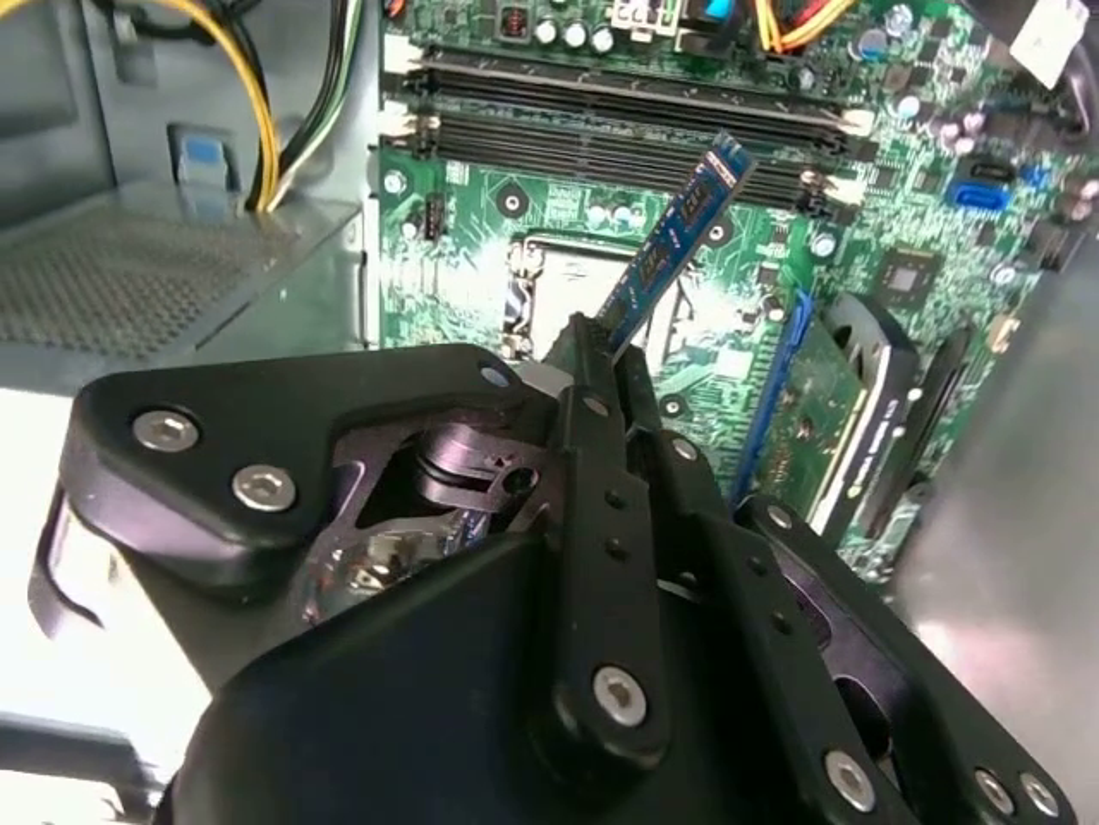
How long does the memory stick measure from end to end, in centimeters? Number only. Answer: 5.0
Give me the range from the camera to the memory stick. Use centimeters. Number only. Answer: 15.1
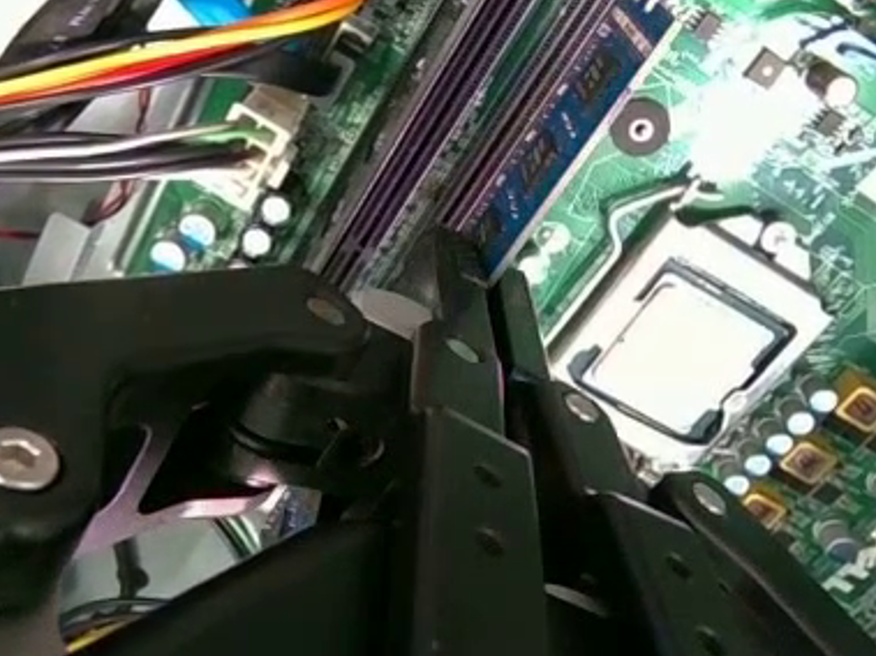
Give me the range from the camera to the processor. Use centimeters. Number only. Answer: 20.6
